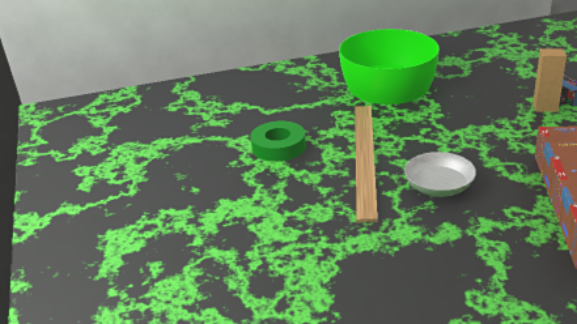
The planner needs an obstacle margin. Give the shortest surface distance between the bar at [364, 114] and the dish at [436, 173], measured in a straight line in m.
0.04 m
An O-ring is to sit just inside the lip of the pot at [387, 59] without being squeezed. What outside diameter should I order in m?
0.14 m
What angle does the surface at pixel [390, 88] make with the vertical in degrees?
11 deg
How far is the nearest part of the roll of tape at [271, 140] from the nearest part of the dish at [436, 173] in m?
0.14 m
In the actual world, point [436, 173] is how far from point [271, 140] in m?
0.21 m
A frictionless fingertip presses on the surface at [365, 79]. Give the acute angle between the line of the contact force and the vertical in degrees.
83 deg
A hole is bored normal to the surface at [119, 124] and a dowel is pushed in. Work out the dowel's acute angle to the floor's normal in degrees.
0 deg
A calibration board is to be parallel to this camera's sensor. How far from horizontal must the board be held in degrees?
58 deg
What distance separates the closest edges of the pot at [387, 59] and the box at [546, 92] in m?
0.14 m
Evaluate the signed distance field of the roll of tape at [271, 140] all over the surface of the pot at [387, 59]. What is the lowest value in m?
0.12 m
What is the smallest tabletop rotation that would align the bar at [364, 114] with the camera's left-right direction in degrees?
86 deg
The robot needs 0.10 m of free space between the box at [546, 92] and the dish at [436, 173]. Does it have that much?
yep
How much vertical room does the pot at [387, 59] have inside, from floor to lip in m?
0.05 m
